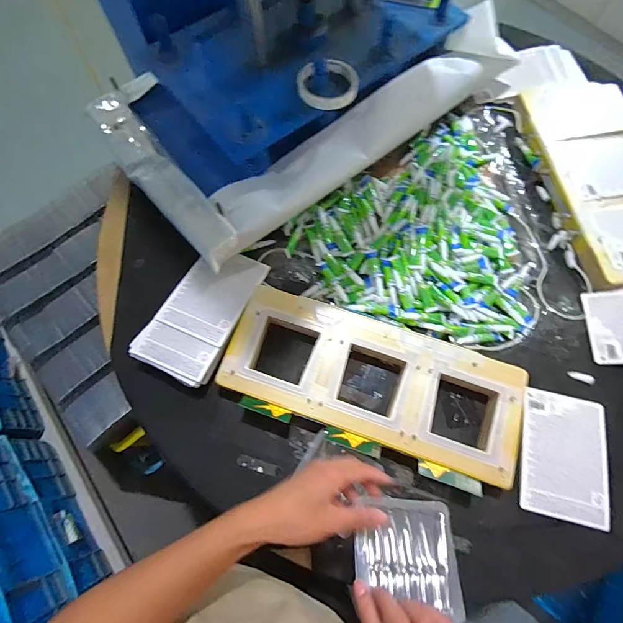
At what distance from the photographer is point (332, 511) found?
0.346 meters

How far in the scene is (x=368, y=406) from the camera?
550 mm

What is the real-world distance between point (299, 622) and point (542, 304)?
0.562 m

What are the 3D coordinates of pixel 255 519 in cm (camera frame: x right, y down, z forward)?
(-5.1, 19.2, 33.5)

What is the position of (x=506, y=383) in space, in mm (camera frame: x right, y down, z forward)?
(279, 103, 516)

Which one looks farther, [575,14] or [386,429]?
[575,14]

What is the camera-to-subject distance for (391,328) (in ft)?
1.830

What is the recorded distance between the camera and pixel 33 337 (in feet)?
2.324

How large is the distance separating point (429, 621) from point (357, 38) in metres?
0.775

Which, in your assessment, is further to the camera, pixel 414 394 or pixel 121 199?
pixel 121 199

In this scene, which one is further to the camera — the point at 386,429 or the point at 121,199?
the point at 121,199

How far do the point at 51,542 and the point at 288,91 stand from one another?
76.6 centimetres

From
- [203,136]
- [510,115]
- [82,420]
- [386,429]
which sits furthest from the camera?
[510,115]

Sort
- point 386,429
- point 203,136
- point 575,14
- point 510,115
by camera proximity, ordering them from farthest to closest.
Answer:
point 575,14 > point 510,115 > point 203,136 > point 386,429

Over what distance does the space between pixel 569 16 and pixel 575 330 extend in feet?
7.945

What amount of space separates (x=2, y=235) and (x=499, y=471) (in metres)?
1.025

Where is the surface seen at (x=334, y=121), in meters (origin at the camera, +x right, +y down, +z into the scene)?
(0.037, -0.310, 0.590)

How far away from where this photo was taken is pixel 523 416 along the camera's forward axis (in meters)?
0.531

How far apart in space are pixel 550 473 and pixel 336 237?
0.480m

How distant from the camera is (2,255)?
2.490 ft

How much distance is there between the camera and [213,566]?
317 mm

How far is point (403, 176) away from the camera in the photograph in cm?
66.4

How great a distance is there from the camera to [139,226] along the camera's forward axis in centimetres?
65.1
